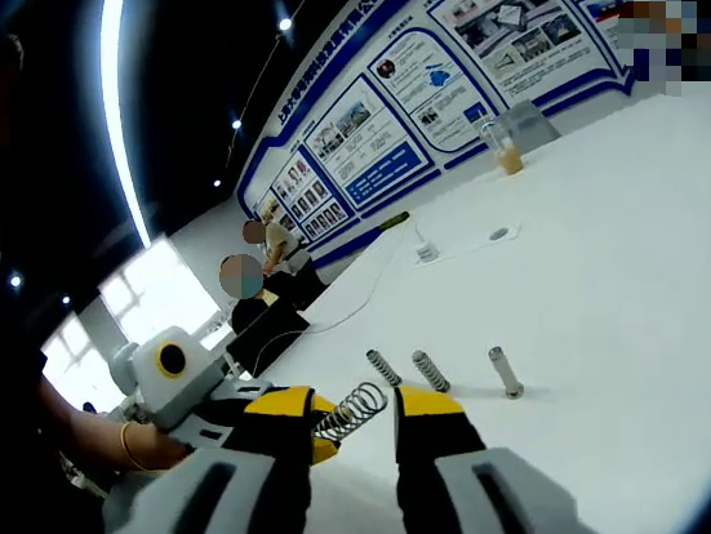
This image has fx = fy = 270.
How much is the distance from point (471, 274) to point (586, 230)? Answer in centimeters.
About 20.4 centimeters, straight-line.
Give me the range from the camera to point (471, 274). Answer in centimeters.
Point (471, 274) sits about 41.8 centimeters away.
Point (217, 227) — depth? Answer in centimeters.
Maybe 460.0 centimeters.
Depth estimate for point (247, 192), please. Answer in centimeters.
That's 439.6 centimeters.
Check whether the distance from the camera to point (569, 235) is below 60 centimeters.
yes
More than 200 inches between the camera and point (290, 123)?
no
